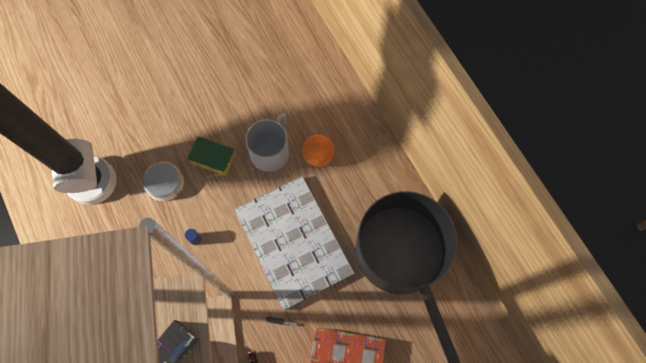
From the viewpoint of this photo, the book located at (x=293, y=243) is 4 feet away.
In this image, the depth of the can located at (x=163, y=181) is roughly 4 feet.
In this image, the depth of the mug located at (x=268, y=144) is roughly 4 feet.
The depth of the pot located at (x=409, y=251) is 4 feet.
Point (x=332, y=127) appears at a camera distance of 4 feet.
Point (x=263, y=217) lies at roughly 4 feet from the camera.
From the camera's viewpoint, the closer of point (x=0, y=137) and point (x=113, y=325) is point (x=113, y=325).
